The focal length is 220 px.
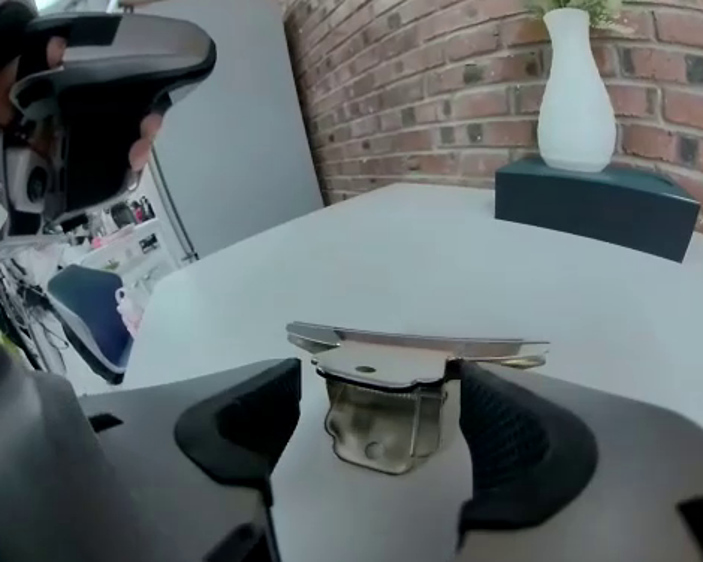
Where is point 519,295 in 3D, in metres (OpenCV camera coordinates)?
(0.139, 0.015, 0.162)

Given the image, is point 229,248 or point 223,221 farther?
point 223,221

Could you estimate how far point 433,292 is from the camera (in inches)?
7.72

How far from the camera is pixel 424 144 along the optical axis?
463 mm

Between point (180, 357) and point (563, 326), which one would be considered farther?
point (180, 357)

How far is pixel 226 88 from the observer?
20.62 inches

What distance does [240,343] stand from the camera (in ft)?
0.648

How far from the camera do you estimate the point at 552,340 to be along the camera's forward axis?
12.2 cm

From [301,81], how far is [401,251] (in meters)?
0.901

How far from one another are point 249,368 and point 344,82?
0.777 meters

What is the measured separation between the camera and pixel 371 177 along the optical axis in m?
0.675

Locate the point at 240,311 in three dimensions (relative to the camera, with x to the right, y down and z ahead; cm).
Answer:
(-12.0, 3.5, 23.9)

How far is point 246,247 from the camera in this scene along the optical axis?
16.10 inches

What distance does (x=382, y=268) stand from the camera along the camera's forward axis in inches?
9.79

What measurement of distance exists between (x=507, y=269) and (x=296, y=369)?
201mm

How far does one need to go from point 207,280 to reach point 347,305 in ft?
0.814

